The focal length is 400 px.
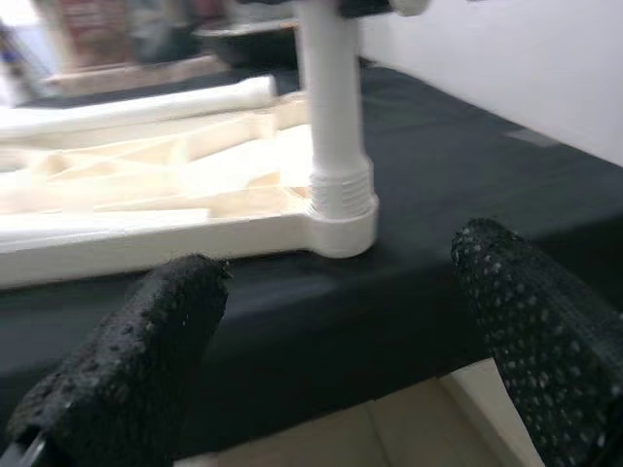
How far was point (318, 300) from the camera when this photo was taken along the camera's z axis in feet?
0.893

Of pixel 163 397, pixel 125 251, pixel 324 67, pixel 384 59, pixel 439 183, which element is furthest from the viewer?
pixel 384 59

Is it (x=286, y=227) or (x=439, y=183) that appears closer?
(x=286, y=227)

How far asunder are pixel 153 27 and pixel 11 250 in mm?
1078

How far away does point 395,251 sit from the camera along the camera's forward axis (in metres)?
0.306

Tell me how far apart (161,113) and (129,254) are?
281 mm

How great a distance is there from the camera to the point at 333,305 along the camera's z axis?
0.271 meters

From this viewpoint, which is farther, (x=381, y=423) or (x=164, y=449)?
(x=381, y=423)

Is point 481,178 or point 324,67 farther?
point 481,178

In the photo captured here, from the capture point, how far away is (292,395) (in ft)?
0.904

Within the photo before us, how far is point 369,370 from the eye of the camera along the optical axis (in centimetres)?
28.7

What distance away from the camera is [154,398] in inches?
2.49

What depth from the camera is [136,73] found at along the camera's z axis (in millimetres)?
1168

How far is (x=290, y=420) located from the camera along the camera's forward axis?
28.2 cm

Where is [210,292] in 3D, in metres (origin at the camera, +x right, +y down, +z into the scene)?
(-0.025, 0.014, 0.092)

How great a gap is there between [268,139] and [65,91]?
0.969 metres

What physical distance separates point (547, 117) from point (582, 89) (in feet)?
0.183

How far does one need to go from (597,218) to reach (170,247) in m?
0.345

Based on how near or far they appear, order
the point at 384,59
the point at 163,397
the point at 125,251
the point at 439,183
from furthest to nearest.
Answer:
the point at 384,59, the point at 439,183, the point at 125,251, the point at 163,397

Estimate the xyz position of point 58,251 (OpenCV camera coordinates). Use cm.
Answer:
(-18.6, 1.3, 28.2)

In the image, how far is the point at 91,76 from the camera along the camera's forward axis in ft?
3.747

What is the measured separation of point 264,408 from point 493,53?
576 mm

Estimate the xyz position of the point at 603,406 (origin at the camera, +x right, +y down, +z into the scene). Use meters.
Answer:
(0.041, 0.025, 0.056)
